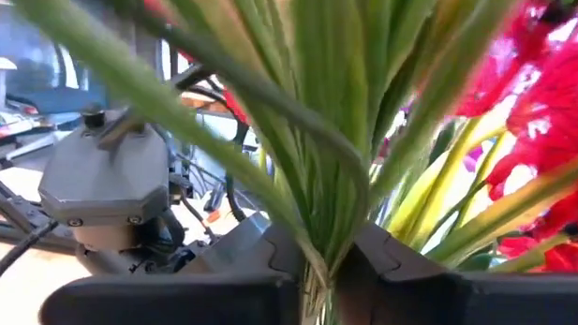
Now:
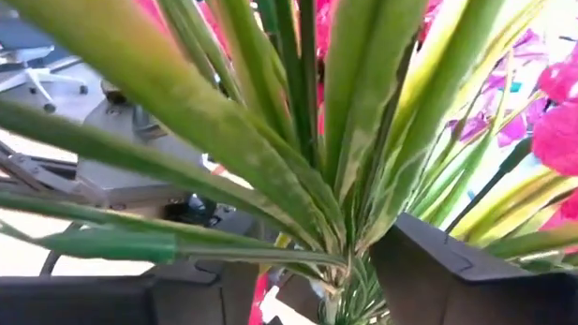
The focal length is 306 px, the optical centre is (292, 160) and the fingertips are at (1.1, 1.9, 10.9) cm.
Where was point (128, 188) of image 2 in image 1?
[87, 202]
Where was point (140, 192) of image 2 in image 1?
[99, 206]
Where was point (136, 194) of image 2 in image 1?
[95, 208]
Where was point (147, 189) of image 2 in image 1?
[107, 204]
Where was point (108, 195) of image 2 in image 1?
[63, 207]
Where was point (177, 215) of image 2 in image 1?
[145, 246]
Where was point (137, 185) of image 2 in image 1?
[97, 199]
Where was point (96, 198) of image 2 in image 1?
[54, 212]
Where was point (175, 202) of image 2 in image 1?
[135, 223]
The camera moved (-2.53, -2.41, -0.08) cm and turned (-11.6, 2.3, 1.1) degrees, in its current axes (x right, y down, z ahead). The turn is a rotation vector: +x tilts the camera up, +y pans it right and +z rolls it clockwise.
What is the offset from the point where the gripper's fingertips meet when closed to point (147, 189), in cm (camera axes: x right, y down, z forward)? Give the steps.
Match in image 1: (107, 204)
Lens distortion: small
Without the rotation = (107, 204) rotated by (11.6, -2.3, -1.1) degrees = (92, 146)
Shift in x = 92 − 147 = -55 px
Pixels from centre = 92 − 292 = -200 px
Depth = (focal length × move right − pixels from centre × move ahead) / shift = (306 × (-2.53) − (-200) × (-0.08)) / (-55) = (-774.18 − 16) / (-55) = -790.18 / (-55) = 14.4 cm
Right of the camera = (x − centre x) × depth / focal length = (147 − 292) × 14.4 / 306 = -6.8 cm
Down from the camera = (y − centre y) × depth / focal length = (189 − 160) × 14.4 / 306 = 1.4 cm
Offset = (right, down, depth) − fingertips = (-6.8, 1.4, 14.4) − (1.1, 1.9, 10.9) = (-7.9, -0.5, 3.5) cm
If I closed now, would that point be between the fingertips? no
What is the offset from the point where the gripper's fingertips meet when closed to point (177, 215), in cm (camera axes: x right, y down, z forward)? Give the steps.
Match in image 1: (145, 246)
Lens distortion: small
Without the rotation = (145, 246) rotated by (11.6, -2.3, -1.1) degrees = (136, 186)
Shift in x = 136 − 177 = -41 px
Pixels from centre = 136 − 292 = -156 px
Depth = (focal length × move right − pixels from centre × move ahead) / shift = (306 × (-2.53) − (-156) × (-0.08)) / (-41) = (-774.18 − 12.48) / (-41) = -786.66 / (-41) = 19.2 cm
Right of the camera = (x − centre x) × depth / focal length = (177 − 292) × 19.2 / 306 = -7.2 cm
Down from the camera = (y − centre y) × depth / focal length = (215 − 160) × 19.2 / 306 = 3.5 cm
Offset = (right, down, depth) − fingertips = (-7.2, 3.5, 19.2) − (1.1, 1.9, 10.9) = (-8.3, 1.6, 8.3) cm
If I closed now, would that point be between the fingertips? no
